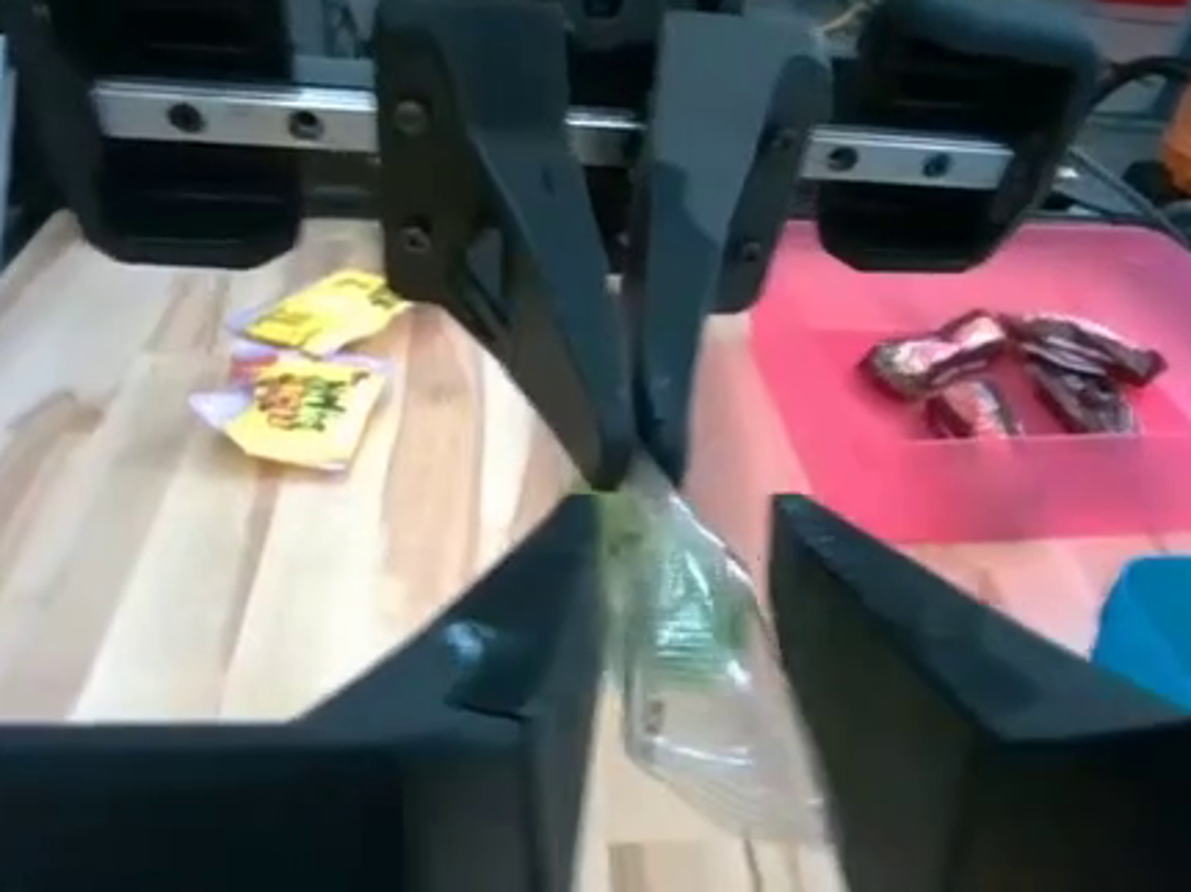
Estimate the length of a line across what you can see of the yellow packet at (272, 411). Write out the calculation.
Real size: about 8.0 cm
Edges: (197, 408), (368, 415)
Apparent size = sqrt((368 - 197)^2 + (415 - 408)^2) = 171 px
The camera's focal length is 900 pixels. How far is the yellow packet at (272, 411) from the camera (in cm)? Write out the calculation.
Depth = focal length * real size / apparent size = 900 * 8.0 / 171 = 42.1 cm
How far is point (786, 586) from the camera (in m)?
0.098
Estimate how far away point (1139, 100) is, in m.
3.335
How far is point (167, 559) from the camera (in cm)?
35.8
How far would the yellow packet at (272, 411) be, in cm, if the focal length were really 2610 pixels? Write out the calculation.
Depth = focal length * real size / apparent size = 2610 * 8.0 / 171 = 122.1 cm
